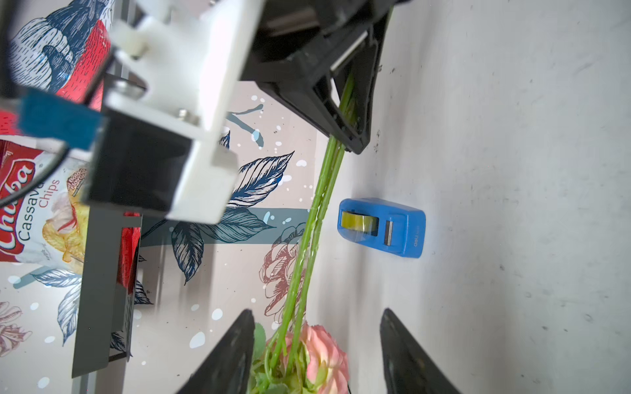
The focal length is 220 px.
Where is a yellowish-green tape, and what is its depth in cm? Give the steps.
Pixel: (358, 221)
Edges: (341, 219), (377, 226)
Apparent size = sqrt((377 - 341)**2 + (226 - 219)**2) = 37 px
Physical size ~ 4.5 cm
Depth = focal length * physical size / apparent size = 220 * 4.5 / 37 = 26.8 cm
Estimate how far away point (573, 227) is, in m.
0.145
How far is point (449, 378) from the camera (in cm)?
21.1
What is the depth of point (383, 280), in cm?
30.3
